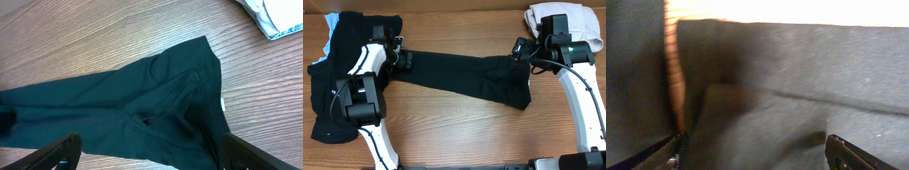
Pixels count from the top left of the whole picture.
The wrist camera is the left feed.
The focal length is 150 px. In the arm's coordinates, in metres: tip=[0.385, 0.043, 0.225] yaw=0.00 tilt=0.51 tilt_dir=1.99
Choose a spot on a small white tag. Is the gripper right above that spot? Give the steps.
Small white tag: pixel (223, 105)
Where the gripper would land: (175, 105)
Error right in the picture ≈ 0.093 m
Error up in the picture ≈ 0.002 m
Picture right, in the arm's axes = (cos(yaw), sin(yaw)) = (cos(0.00), sin(0.00)) = (1.000, 0.000)
Picture up, in the arm's axes = (-sin(yaw), cos(yaw)) = (0.000, 1.000)
Move = error right × picture right + error up × picture up = 0.093 × (1.000, 0.000) + 0.002 × (0.000, 1.000) = (0.093, 0.002) m
Target = tip + move = (0.385, 0.043) + (0.093, 0.002) = (0.478, 0.045) m
Length of the move = √(0.093² + 0.002²) = 0.093 m
Lined up (within 0.02 m)? 0.093 ≥ 0.02, so no
